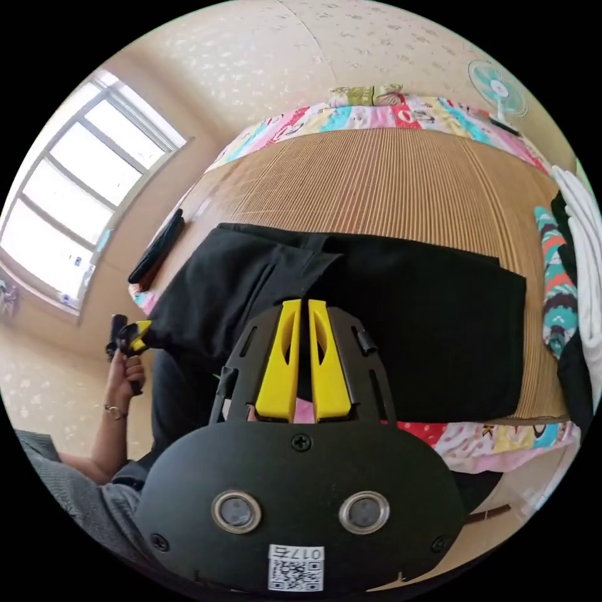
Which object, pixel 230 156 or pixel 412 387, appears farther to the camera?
pixel 230 156

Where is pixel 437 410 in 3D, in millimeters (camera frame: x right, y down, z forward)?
(158, 118, 146)

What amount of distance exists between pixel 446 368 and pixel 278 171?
2.101 ft

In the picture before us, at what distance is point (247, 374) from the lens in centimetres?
7.1

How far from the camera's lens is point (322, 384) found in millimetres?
69

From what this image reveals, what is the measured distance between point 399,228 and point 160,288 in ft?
2.352

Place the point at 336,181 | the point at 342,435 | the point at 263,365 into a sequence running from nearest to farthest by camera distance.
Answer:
1. the point at 342,435
2. the point at 263,365
3. the point at 336,181

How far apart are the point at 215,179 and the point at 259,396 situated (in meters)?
1.061

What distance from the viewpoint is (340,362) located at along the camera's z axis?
0.078m

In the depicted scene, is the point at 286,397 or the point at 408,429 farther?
the point at 408,429

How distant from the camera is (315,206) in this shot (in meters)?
0.331

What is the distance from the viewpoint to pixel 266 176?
1.568 feet

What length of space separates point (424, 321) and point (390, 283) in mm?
63

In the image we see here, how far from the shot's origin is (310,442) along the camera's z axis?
44 millimetres

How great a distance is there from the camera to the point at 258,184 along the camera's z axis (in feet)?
1.568

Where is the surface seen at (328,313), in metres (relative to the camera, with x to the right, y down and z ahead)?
(0.017, 0.003, 0.105)

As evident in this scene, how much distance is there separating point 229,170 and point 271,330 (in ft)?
3.186

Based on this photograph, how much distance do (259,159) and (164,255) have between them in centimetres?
56.8

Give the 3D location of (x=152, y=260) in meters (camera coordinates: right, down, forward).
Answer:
(-0.616, -0.198, 0.557)

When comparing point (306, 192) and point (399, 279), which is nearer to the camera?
point (399, 279)

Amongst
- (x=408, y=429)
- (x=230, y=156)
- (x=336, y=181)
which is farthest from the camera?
(x=230, y=156)

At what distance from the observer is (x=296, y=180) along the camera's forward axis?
40.0 cm

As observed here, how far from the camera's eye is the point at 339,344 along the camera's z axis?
85 mm
